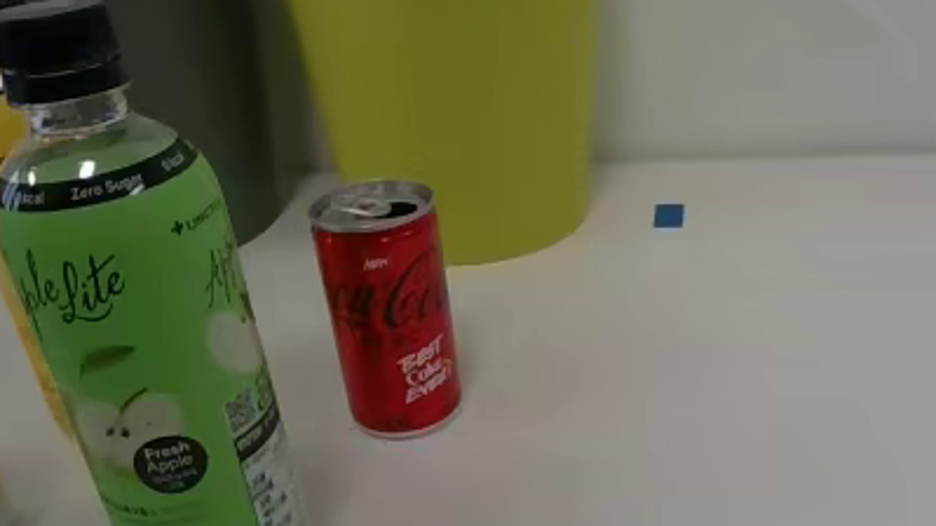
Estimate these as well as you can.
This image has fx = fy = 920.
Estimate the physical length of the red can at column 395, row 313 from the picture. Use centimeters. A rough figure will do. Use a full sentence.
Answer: The physical length of the red can at column 395, row 313 comes to roughly 11 cm.
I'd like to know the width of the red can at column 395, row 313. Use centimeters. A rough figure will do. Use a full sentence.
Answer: To grasp the red can at column 395, row 313, the gripper must open about 5 cm.
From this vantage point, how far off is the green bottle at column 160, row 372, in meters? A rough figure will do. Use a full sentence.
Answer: The estimated depth of the green bottle at column 160, row 372 from the camera is 0.26 m.
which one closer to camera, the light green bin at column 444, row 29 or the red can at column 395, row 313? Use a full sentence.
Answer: From the camera's viewpoint, the closer of the light green bin at column 444, row 29 and the red can at column 395, row 313 is the red can.
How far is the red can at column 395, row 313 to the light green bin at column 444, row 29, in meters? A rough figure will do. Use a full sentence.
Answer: As the crow flies, the red can at column 395, row 313 to the light green bin at column 444, row 29 is 0.18 m.
